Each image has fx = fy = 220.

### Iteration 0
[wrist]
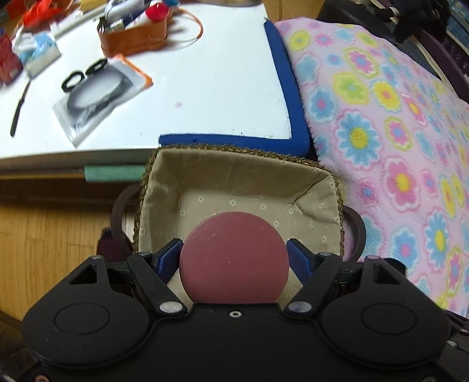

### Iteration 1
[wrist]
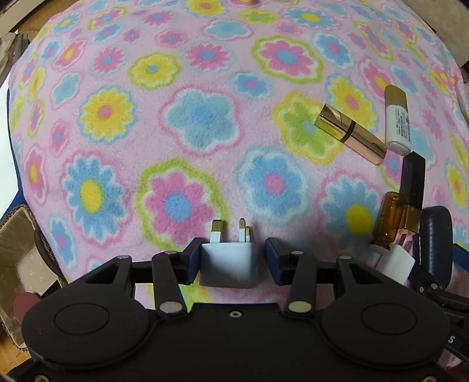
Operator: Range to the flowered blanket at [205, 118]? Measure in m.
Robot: ~0.171 m
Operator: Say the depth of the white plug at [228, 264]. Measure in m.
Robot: ~0.128 m
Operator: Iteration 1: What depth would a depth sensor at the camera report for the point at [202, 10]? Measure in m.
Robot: ~0.214 m
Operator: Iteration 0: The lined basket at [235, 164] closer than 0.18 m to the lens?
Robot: no
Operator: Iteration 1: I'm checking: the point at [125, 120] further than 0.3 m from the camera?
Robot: no
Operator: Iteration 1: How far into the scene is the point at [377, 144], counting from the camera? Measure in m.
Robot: ~0.160 m
